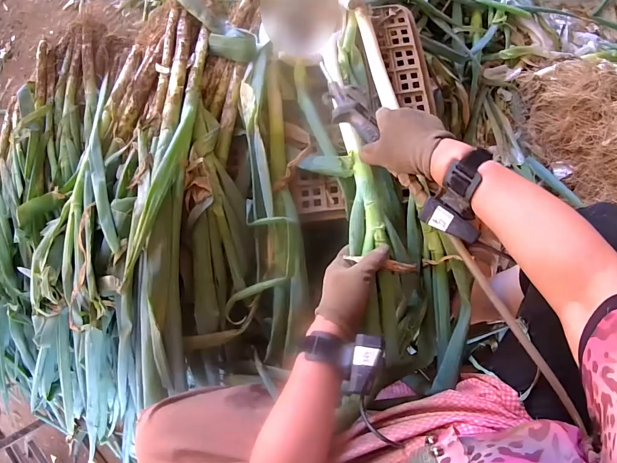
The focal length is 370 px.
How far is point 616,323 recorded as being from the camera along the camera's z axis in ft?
0.642

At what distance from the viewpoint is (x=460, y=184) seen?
343mm

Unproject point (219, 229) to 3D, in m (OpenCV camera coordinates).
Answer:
(-0.140, -0.004, 0.575)

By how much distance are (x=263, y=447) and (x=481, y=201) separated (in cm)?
33.2

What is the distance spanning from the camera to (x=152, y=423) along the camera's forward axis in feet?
1.266

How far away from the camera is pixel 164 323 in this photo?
1.638 feet

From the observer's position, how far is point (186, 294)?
1.821 feet

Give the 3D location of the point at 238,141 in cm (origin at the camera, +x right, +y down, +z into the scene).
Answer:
(-12.8, -16.6, 65.7)

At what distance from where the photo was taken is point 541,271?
0.294m

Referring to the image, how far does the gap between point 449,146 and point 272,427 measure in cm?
34.5

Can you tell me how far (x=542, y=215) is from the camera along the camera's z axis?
28.7 cm

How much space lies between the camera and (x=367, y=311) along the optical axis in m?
0.463

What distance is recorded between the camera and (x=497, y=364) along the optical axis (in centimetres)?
44.8

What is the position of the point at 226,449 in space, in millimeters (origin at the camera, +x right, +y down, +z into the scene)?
(-97, 253, 371)

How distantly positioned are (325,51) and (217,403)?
1.920 ft

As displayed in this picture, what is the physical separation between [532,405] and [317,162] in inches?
18.56
